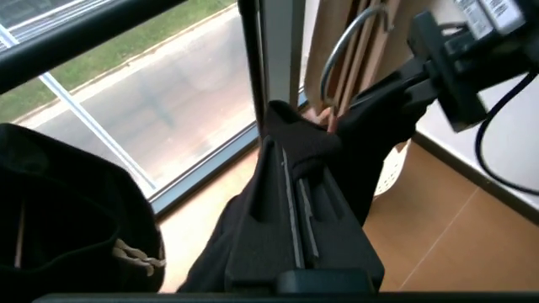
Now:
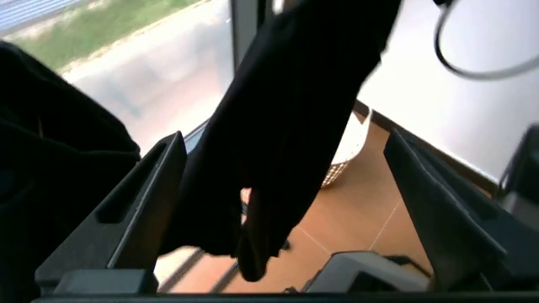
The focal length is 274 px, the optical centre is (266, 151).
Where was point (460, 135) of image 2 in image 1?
[526, 172]
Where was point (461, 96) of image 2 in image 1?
[534, 129]
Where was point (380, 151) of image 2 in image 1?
[424, 179]
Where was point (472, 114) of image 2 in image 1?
out of view
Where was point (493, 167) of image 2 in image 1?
out of view
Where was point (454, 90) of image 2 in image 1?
[525, 121]
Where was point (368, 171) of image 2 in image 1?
[407, 198]
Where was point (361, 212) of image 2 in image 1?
[390, 241]
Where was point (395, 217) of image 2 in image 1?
[431, 256]
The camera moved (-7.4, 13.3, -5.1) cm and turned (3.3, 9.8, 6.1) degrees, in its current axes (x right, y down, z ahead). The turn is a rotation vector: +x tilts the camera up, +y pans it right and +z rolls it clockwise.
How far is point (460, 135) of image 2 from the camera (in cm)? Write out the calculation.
Same point in image 1: (526, 172)
Lens distortion: small
With the camera's turn undone = (526, 172) rotated by (-3.3, -9.8, -6.1) degrees = (451, 162)
Disparity in y = 162 − 135 = 27 px
Pixels from centre = 162 − 151 = 11 px
Depth = (focal length × move down − pixels from centre × move ahead) / disparity = (274 × 13.3 − 11 × (-5.1)) / 27 = (3644.2 − (-56.1)) / 27 = 3700.3 / 27 = 137.0 cm
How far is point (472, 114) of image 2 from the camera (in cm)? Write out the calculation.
Same point in image 1: out of view, so can't triangulate
Estimated depth ≈ 124.5 cm
